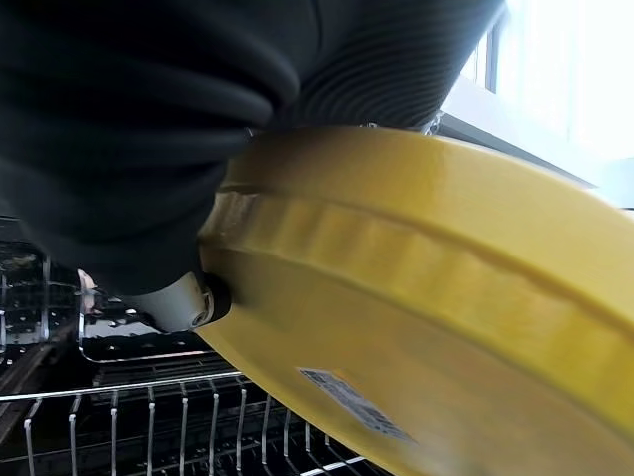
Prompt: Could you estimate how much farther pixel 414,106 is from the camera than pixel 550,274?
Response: Around 2.3 cm.

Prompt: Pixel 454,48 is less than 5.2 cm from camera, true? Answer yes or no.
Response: No.

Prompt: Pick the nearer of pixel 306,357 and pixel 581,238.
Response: Pixel 581,238.

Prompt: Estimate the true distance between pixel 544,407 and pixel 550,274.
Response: Around 2.7 cm.

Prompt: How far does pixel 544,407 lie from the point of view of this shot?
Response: Around 6.2 cm.

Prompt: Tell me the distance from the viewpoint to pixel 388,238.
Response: Around 6.5 cm.

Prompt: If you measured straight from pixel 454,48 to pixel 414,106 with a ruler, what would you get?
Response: Around 1.7 cm.

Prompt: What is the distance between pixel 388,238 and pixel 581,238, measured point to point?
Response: Around 3.3 cm.

